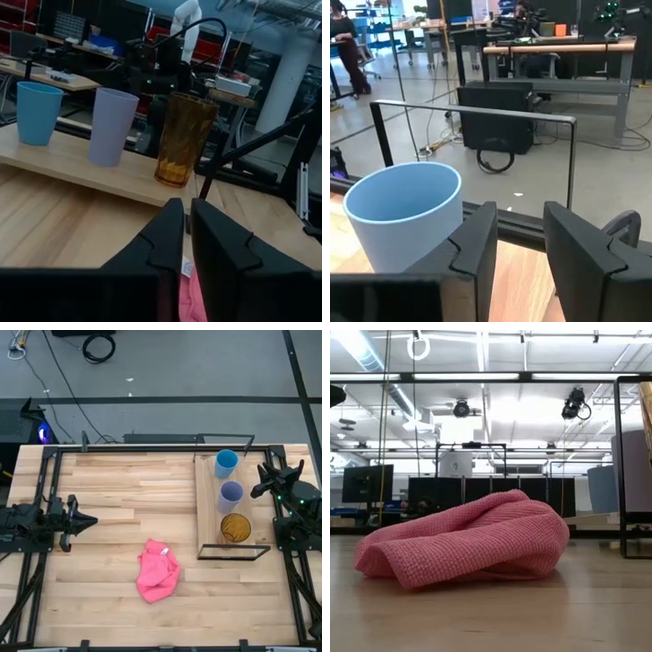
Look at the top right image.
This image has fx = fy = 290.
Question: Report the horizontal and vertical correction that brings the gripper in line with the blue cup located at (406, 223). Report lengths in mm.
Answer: Left by 64 mm, then down by 36 mm

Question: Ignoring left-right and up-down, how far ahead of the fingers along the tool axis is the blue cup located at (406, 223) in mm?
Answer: 49 mm

